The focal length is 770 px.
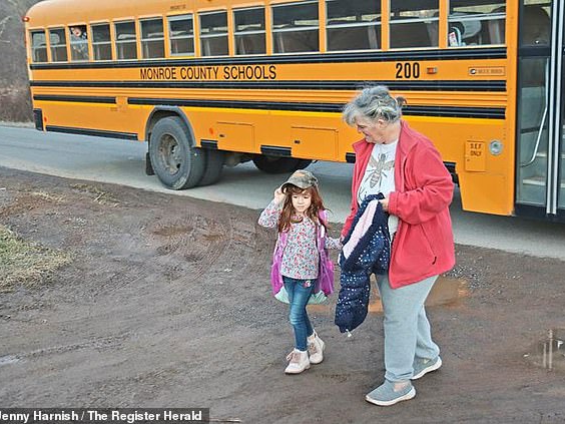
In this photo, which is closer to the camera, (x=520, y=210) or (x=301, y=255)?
(x=301, y=255)

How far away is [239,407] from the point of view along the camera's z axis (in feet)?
12.6

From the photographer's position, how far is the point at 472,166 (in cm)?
680

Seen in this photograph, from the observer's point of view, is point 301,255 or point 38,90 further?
point 38,90

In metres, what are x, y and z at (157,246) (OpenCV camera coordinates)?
(-1.17, 0.32, 7.22)

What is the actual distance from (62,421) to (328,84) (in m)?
5.02

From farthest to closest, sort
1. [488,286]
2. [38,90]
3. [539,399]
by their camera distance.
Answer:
[38,90] → [488,286] → [539,399]

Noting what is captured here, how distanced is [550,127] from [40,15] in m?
8.50

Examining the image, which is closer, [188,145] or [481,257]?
[481,257]

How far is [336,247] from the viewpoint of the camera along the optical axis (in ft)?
13.5

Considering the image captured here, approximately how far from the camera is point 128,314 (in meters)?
5.34

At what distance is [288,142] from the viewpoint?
853cm

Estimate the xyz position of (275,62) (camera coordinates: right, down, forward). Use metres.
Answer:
(-0.07, -1.65, 8.46)

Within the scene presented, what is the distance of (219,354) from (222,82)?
526cm

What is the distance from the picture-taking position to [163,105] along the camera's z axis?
33.4 ft

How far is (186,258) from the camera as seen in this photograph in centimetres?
680

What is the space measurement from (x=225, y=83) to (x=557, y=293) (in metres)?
5.07

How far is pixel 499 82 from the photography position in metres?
6.50

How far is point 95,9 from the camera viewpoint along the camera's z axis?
10749 millimetres

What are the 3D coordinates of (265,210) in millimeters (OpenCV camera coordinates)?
(-90, -5, 4158)

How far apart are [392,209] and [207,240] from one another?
411cm

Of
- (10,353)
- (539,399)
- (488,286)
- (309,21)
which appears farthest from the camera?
(309,21)

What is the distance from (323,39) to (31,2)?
143ft
